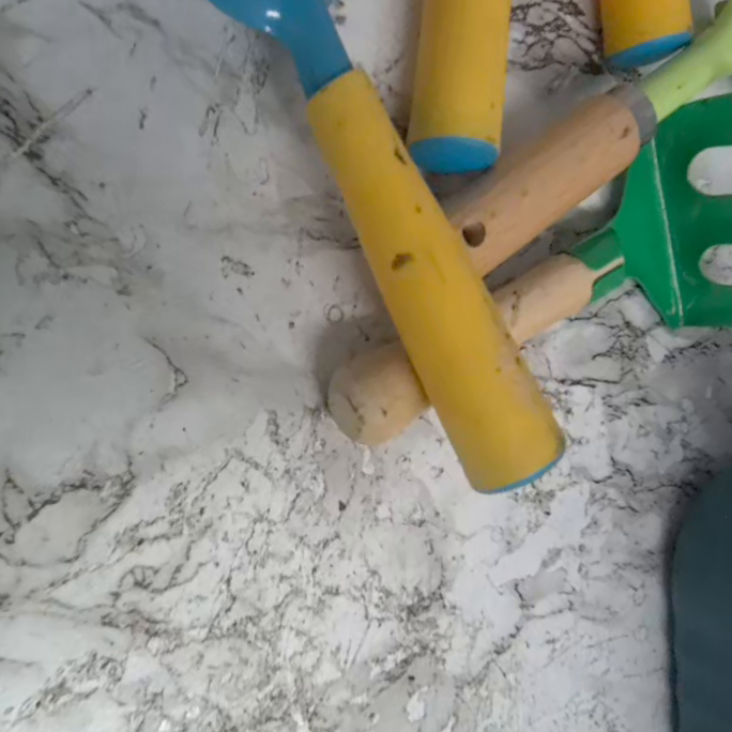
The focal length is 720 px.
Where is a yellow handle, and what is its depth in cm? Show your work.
Location: (492, 409)
Edges: (333, 83), (527, 479)
Size in pixels = √((527 − 333)² + (479 − 83)²) = 441 px
Physical size ≈ 9.8 cm
Depth = focal length × physical size / size in pixels = 720 × 9.8 / 441 = 16.0 cm
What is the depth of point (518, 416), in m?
0.17
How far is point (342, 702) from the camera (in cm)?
20.3
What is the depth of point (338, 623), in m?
0.20
